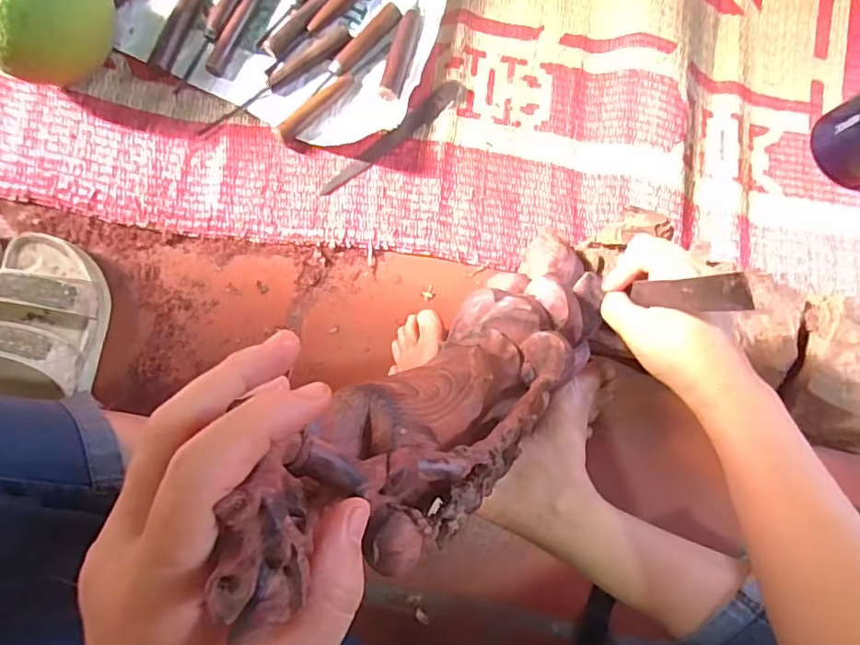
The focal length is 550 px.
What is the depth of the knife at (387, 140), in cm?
59.3
